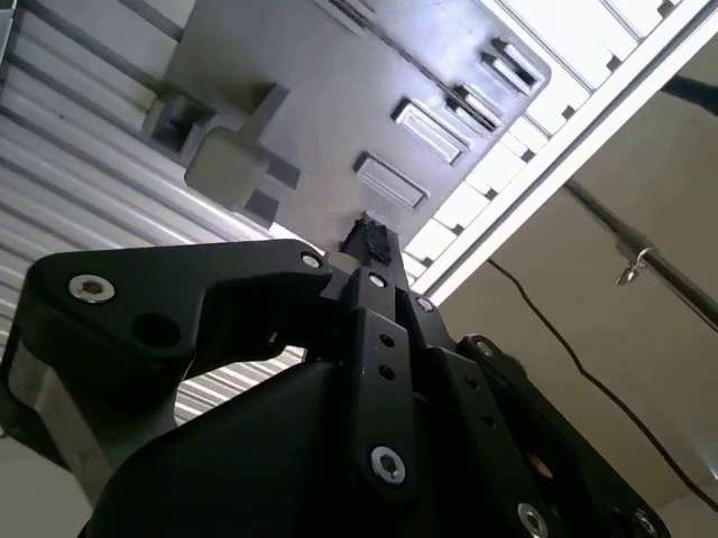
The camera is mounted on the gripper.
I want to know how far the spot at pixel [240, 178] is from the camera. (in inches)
7.7 in.
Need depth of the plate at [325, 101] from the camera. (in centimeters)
30.9 cm.
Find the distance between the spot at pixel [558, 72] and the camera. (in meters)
0.307 m.
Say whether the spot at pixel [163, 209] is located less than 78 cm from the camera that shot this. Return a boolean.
True
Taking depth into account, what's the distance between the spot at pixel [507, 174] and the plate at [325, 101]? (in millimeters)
151 mm.
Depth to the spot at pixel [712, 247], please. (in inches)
52.1 in.
